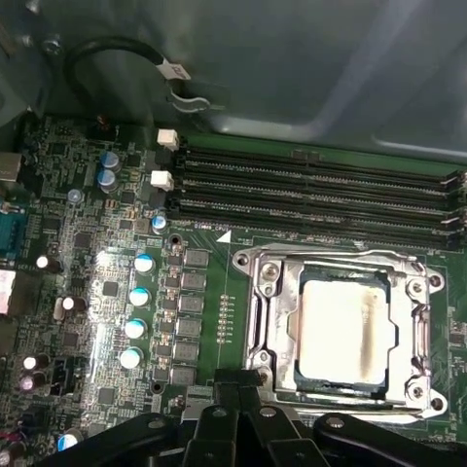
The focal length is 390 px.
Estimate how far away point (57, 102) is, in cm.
18.2
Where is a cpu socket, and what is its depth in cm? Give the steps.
Position in the image: (338, 330)
Opposite edges: (247, 328), (428, 339)
Size in pixels = sqrt((428 - 247)**2 + (339 - 328)**2) = 181 px
Physical size ~ 8.5 cm
Distance = focal length * physical size / size in pixels = 390 * 8.5 / 181 = 18.3 cm
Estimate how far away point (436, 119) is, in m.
0.169
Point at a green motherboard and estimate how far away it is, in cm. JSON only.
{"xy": [95, 233], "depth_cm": 18.4}
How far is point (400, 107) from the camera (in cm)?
16.3
